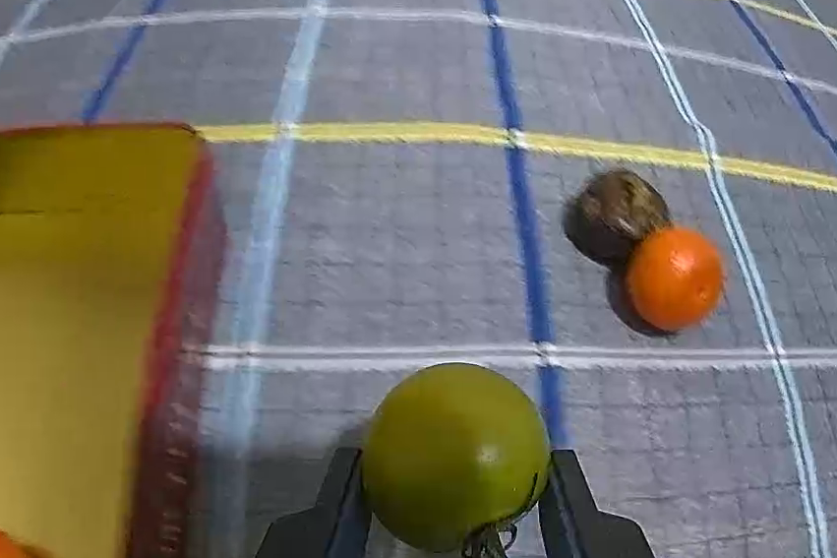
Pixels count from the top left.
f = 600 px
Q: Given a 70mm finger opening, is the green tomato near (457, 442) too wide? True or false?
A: False
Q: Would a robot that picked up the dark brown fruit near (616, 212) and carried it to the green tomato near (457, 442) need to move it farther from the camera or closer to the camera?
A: closer
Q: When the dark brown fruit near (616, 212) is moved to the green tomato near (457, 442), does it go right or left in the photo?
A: left
